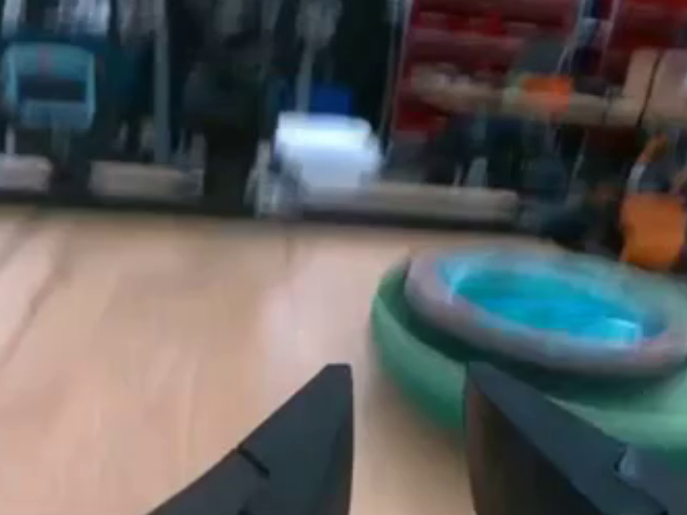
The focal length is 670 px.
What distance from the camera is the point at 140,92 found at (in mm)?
2319

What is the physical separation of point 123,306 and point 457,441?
0.276m

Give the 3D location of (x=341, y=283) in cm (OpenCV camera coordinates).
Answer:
(-0.2, 2.4, 60.6)

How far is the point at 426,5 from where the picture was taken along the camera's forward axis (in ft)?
10.835

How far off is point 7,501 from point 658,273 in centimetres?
327.5

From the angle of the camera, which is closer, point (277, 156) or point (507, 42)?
point (277, 156)

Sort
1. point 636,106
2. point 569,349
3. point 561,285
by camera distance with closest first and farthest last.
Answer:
point 569,349 → point 561,285 → point 636,106

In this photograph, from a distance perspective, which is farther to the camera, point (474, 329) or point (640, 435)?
point (474, 329)

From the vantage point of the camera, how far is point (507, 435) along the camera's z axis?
0.271 feet

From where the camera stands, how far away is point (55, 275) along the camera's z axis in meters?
0.556

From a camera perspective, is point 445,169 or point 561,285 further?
point 445,169

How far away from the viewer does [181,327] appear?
1.615 feet

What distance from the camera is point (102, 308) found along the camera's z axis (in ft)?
1.666

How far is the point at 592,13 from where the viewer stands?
10.806 ft

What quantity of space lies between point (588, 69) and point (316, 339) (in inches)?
128.98

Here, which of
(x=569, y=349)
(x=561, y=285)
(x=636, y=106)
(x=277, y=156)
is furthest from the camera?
(x=636, y=106)

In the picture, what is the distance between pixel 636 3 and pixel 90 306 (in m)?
3.446

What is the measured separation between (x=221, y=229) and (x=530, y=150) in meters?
2.528

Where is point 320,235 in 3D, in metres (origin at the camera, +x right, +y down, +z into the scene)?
(-0.025, -0.023, 0.727)

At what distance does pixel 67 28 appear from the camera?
2214mm

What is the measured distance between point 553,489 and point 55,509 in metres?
0.303

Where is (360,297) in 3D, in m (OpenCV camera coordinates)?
(0.014, 0.035, 0.580)

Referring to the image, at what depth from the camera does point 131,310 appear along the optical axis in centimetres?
50.9
